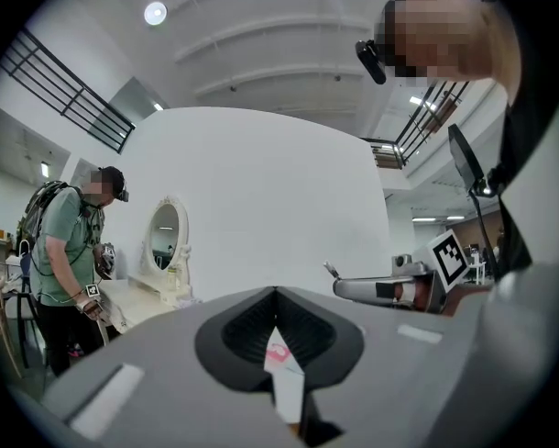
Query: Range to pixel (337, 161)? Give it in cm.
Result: 93.0
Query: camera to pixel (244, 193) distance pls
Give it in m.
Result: 0.971
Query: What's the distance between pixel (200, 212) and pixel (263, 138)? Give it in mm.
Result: 816
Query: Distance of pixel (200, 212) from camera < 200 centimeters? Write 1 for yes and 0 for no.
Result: 1
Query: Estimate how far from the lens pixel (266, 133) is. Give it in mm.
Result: 1081
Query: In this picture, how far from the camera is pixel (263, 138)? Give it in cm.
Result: 107.2
